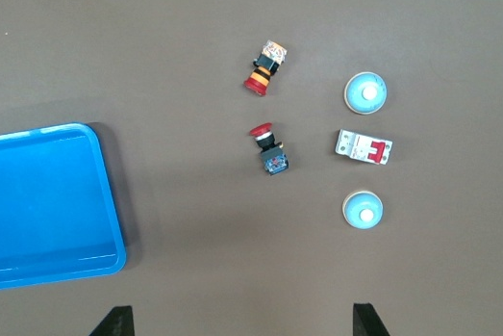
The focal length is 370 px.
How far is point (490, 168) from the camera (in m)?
0.596
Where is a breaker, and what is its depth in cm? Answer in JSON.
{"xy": [363, 147], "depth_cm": 54.0}
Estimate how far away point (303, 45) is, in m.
0.578
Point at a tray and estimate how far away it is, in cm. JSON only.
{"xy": [103, 184], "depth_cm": 60.5}
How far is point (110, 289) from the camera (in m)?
0.678
